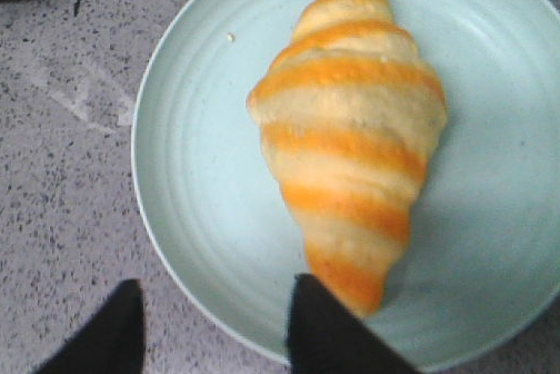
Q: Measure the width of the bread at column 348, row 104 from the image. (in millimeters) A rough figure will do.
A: 78 millimetres
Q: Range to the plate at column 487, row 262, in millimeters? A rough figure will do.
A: 233 millimetres
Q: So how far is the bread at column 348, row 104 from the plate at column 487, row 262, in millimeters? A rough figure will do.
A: 92 millimetres
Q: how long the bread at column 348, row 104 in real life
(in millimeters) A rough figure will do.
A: 115 millimetres
